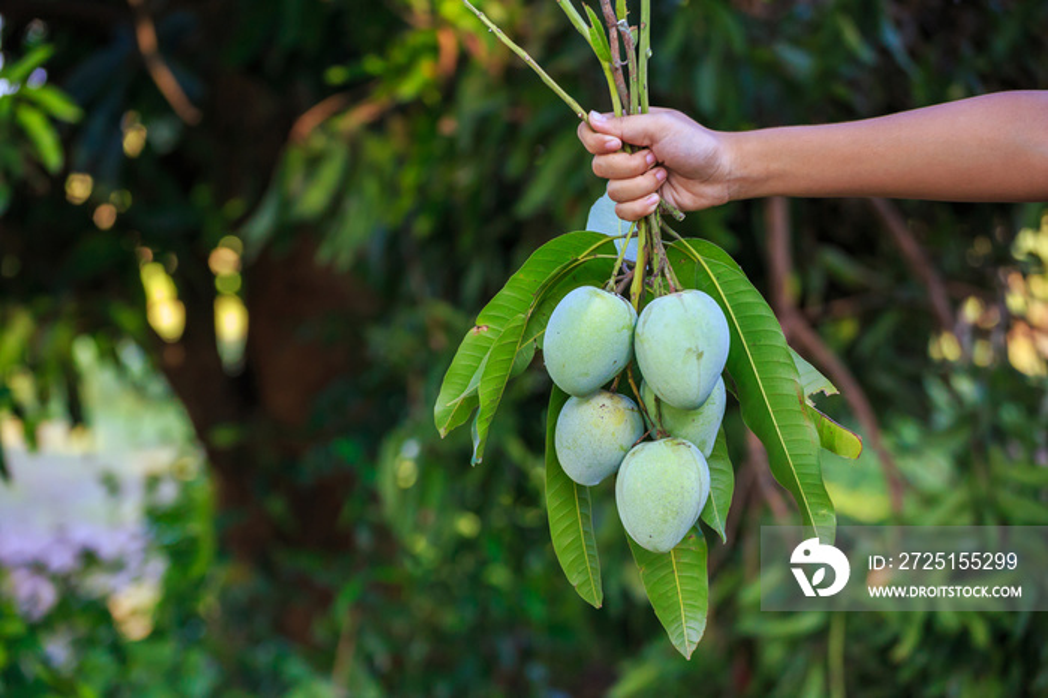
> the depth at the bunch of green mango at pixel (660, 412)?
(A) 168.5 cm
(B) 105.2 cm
(B)
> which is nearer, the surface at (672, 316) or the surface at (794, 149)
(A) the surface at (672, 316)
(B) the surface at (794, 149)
(A)
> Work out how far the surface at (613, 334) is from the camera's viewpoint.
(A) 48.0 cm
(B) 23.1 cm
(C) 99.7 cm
(C)
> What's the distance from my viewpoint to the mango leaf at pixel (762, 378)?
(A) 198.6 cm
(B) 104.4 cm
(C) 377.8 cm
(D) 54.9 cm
(B)
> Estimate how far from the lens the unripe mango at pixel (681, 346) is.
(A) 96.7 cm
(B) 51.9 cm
(A)
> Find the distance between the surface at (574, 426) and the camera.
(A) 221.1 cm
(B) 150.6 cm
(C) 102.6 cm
(C)
